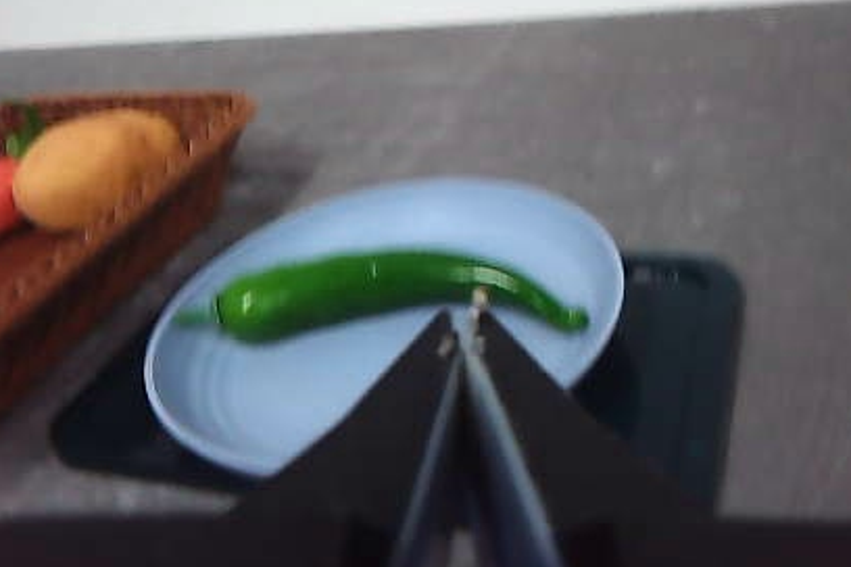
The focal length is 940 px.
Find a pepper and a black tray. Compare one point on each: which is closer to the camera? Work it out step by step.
Pepper: pixel (272, 303), depth ≈ 40.8 cm
Black tray: pixel (662, 380), depth ≈ 36.4 cm
Compare the depths: 36.4 < 40.8
Answer: black tray
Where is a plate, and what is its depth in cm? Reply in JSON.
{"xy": [245, 405], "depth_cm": 38.5}
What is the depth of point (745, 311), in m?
0.396
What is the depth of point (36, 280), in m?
0.392
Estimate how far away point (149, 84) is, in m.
0.797
